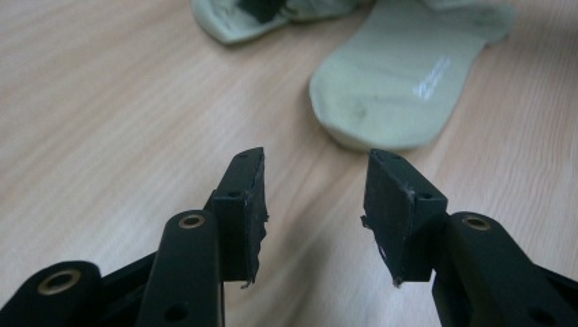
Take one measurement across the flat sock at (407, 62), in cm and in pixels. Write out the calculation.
Actual size ~ 8.0 cm
Edge pixels: (358, 29), (459, 97)
Size in the image = sqrt((459 - 358)**2 + (97 - 29)**2) = 122 px
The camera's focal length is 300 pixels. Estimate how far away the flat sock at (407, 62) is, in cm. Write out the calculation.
Distance = focal length * actual size / size in the image = 300 * 8.0 / 122 = 19.7 cm
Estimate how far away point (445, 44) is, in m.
0.20
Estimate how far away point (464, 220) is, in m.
0.07
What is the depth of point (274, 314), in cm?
11.5
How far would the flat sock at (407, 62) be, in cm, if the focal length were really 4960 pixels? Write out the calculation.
Distance = focal length * actual size / size in the image = 4960 * 8.0 / 122 = 325.2 cm
